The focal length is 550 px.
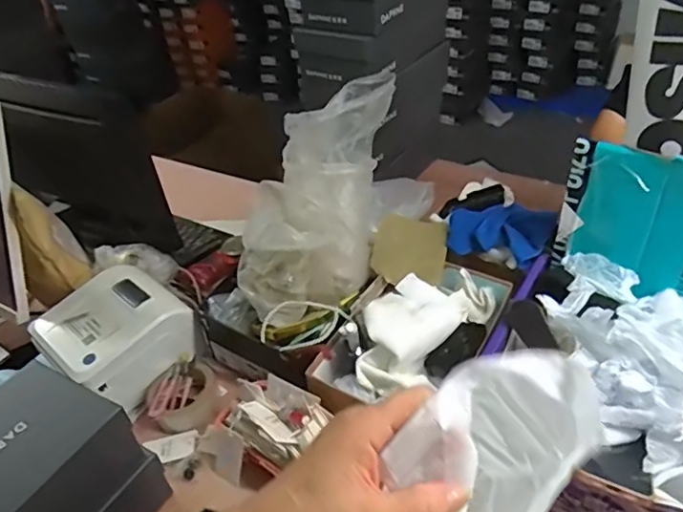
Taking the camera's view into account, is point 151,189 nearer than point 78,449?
No

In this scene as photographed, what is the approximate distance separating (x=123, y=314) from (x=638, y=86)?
74.8cm

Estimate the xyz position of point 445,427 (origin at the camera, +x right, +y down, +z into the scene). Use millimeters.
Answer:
(55, 90, 288)

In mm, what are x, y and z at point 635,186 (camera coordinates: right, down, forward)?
(364, -86, 675)

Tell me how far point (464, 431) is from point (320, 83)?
35.21 inches

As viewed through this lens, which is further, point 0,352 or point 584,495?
point 0,352

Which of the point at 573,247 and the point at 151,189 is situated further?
the point at 151,189

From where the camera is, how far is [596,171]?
27.50 inches

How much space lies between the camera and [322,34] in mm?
964

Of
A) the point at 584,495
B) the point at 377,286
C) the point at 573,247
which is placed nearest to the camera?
the point at 584,495

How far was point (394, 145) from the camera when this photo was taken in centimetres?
118.6

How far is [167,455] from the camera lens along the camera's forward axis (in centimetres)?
79.3

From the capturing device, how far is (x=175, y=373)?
33.66 inches

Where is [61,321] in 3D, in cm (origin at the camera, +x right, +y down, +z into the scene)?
(-41.8, 9.8, 83.8)

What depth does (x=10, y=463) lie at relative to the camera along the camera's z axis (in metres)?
0.59

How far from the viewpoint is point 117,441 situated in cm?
65.3

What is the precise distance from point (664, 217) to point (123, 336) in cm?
73.6

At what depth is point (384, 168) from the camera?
48.40 inches

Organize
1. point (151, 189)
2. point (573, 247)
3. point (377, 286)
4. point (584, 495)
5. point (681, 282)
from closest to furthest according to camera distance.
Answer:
point (584, 495)
point (681, 282)
point (573, 247)
point (377, 286)
point (151, 189)

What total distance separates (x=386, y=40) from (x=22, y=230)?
2.167 ft

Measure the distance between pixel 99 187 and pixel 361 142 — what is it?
1.725 feet

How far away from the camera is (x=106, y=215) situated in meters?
1.11

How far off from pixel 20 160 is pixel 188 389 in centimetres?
49.3
